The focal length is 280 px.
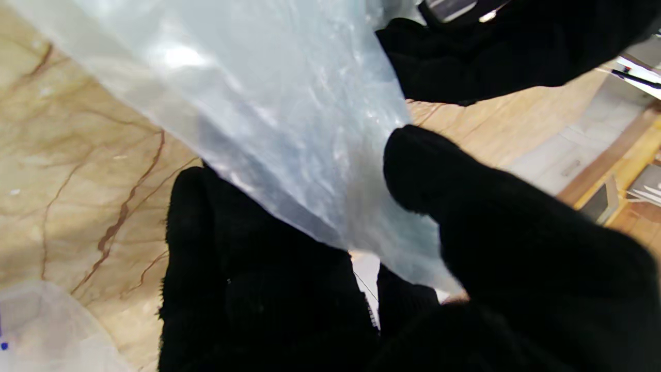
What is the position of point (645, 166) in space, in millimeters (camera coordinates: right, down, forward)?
(693, -42, 606)

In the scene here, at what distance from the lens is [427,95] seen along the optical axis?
154mm

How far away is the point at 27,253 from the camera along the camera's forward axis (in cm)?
14.7

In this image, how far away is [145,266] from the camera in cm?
20.0

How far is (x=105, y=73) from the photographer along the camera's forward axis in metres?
0.119

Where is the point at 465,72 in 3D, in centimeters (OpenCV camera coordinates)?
(6.8, -5.7, 14.1)

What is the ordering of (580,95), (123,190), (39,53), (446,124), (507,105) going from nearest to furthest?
(39,53), (123,190), (446,124), (507,105), (580,95)

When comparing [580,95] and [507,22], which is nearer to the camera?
[507,22]

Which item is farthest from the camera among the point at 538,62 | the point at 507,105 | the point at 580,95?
the point at 580,95

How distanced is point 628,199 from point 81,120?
2.575 feet

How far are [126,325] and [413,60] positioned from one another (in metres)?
0.284

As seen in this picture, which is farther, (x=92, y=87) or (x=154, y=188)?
(x=154, y=188)

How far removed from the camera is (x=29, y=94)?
112mm

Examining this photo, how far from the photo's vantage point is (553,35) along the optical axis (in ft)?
0.405

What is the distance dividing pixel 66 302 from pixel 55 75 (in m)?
0.147

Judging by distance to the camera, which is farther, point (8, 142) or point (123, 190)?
point (123, 190)

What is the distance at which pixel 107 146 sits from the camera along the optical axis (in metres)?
0.140

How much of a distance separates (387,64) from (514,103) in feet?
1.228

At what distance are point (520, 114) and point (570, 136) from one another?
0.379 m

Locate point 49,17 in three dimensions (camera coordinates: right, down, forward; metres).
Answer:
(-0.105, -0.062, 0.102)

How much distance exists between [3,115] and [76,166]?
0.033 metres

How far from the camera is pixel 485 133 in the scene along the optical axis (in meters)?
0.424

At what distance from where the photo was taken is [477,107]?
0.357 m
